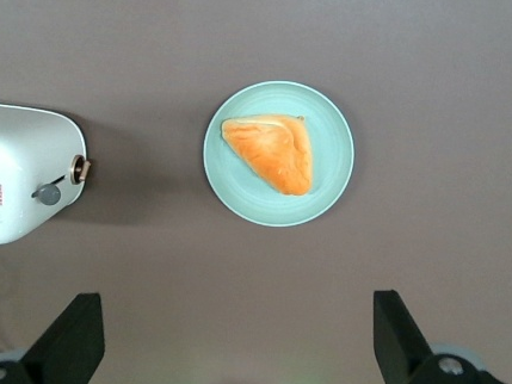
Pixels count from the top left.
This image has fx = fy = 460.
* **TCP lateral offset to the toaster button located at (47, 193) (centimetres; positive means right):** -23.8
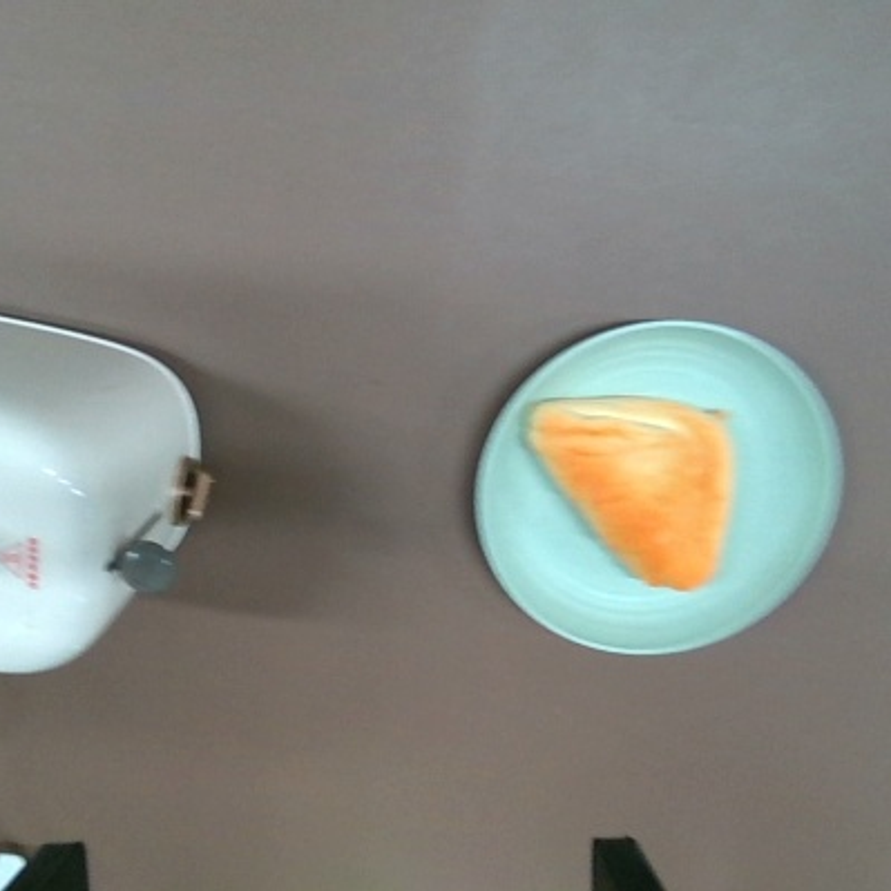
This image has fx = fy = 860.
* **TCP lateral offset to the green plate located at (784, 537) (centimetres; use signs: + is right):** 23.0
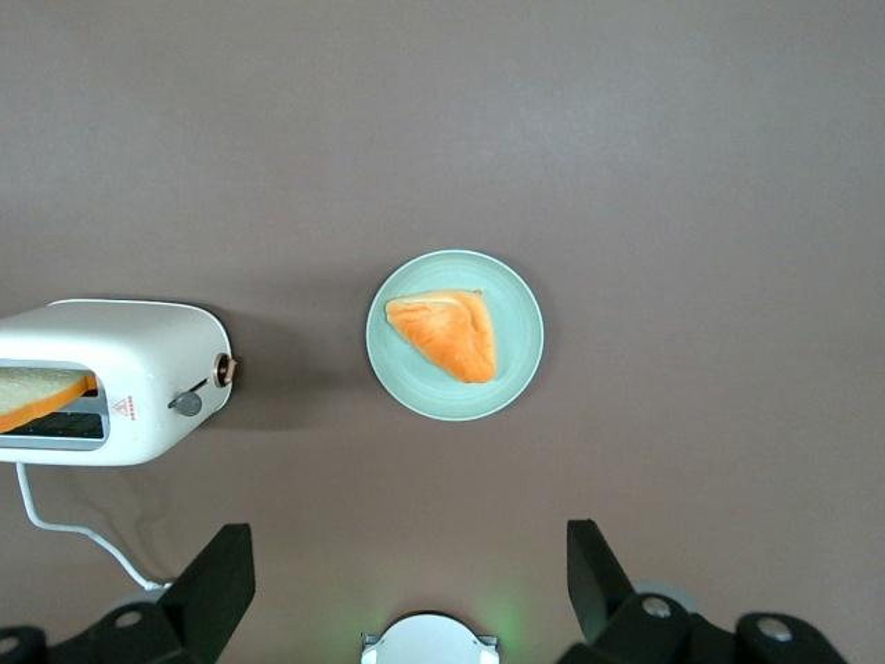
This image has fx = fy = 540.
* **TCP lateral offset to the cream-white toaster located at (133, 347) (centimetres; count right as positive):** -28.1
